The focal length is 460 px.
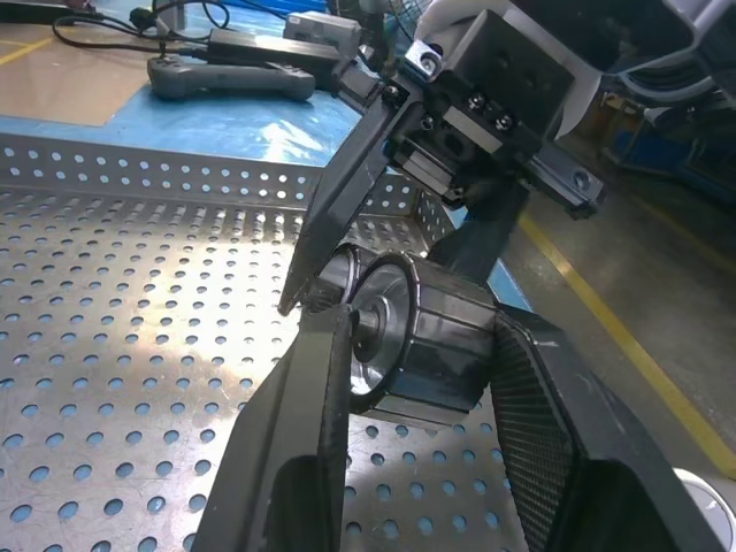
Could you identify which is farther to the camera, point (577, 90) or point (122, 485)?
point (122, 485)

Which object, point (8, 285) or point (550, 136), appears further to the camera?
point (8, 285)

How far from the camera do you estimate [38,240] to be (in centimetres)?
27.4

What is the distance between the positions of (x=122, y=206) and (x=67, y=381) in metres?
0.168

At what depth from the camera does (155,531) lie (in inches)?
5.99

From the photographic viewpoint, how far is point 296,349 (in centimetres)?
7.7

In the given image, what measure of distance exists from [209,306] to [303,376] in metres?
0.199

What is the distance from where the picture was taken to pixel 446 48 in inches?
5.31

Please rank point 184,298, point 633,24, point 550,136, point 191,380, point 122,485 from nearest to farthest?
point 633,24 < point 550,136 < point 122,485 < point 191,380 < point 184,298

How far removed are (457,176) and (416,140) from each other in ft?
0.061

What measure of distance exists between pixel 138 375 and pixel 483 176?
0.173 metres

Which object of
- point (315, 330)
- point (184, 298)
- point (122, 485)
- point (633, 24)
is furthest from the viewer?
point (184, 298)

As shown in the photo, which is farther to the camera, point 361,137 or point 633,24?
point 361,137

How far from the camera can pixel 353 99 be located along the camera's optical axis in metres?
0.153

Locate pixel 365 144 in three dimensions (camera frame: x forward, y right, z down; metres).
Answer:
(0.138, -0.001, -0.041)

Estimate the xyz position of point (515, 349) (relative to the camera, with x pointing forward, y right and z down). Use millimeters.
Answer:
(80, 26, 13)

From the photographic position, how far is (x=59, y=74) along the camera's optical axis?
538 mm

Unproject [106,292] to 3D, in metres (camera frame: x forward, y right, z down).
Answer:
(0.245, -0.145, 0.008)

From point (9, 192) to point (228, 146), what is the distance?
0.190m

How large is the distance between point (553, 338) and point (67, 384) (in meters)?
0.204

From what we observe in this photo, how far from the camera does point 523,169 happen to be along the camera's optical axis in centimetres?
13.8

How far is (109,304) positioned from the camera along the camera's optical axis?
24.0 centimetres

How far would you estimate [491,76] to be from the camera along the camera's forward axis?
5.01 inches
